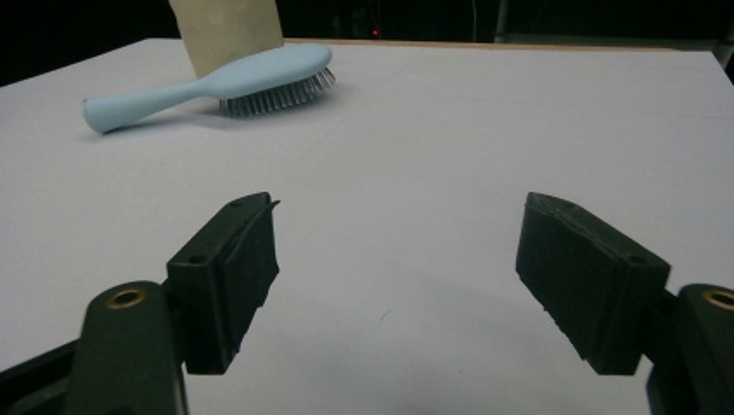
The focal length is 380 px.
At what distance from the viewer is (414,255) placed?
182 millimetres

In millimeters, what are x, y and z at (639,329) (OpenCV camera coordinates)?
(52, 23, 71)

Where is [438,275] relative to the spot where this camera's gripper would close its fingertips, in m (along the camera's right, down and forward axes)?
(0.024, 0.025, 0.058)

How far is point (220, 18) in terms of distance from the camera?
34.1cm

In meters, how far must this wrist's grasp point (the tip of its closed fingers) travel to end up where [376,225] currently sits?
0.091

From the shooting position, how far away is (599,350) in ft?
0.247

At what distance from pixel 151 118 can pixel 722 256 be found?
0.423 meters

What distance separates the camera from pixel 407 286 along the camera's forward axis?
0.551 ft

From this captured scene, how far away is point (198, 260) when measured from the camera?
6.8 cm

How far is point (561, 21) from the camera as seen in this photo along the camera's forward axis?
4.998 ft

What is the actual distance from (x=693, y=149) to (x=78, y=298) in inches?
13.98

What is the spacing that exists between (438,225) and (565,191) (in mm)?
77

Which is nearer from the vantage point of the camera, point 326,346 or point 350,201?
point 326,346

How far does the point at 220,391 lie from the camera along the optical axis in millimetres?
136

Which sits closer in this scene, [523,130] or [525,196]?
[525,196]

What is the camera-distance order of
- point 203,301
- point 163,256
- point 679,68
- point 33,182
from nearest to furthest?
point 203,301 < point 163,256 < point 33,182 < point 679,68

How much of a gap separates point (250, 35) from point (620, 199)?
0.335 m

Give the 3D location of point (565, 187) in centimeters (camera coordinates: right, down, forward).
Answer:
(11.3, -1.1, 21.3)

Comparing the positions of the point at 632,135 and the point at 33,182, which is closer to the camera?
the point at 632,135

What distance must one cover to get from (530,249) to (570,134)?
202 millimetres

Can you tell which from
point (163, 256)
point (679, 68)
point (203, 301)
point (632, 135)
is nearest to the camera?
point (203, 301)

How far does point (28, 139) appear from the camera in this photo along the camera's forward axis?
0.346 meters

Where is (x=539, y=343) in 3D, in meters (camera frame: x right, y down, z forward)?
(0.065, 0.051, 0.140)

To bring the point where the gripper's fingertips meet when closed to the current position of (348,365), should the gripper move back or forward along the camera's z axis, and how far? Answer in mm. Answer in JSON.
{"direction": "forward", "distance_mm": 28}

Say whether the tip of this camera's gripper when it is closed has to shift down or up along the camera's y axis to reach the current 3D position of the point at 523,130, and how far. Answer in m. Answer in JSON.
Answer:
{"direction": "up", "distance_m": 0.062}

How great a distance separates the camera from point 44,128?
0.364 m

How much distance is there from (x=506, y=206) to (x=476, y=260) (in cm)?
4.6
